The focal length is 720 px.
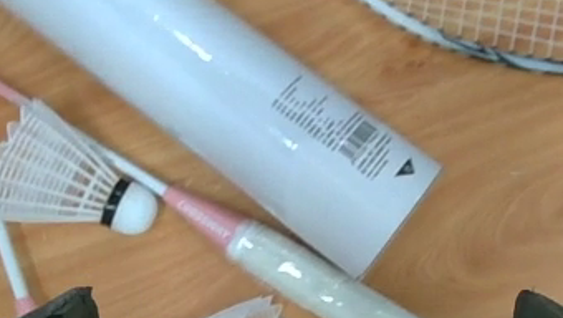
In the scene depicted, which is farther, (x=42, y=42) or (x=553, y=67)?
(x=42, y=42)

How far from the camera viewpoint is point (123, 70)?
1.080 feet

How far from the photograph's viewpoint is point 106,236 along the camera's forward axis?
0.380 meters

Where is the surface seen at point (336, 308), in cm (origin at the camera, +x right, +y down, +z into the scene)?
(2.6, 7.1, 33.5)

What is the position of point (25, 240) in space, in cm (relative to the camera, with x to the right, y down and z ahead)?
(-13.7, 4.4, 38.5)

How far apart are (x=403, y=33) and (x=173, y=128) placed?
0.433ft

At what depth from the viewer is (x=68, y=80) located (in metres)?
0.400

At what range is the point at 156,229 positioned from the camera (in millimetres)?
377

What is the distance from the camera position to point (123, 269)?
375 mm

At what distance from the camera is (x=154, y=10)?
0.326 metres

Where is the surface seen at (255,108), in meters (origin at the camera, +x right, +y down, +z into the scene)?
(-0.011, -0.021, 0.312)

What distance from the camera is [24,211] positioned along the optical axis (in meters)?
0.349

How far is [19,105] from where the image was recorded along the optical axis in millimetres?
388

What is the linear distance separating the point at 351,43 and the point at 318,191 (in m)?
0.109

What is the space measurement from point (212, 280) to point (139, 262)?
0.040m

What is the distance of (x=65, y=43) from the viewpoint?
342 millimetres

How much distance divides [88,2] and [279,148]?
0.359 feet

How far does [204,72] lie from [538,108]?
0.170m

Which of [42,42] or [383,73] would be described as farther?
[42,42]

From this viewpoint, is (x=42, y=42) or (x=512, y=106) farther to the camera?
(x=42, y=42)

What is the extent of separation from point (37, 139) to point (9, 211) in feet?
0.126
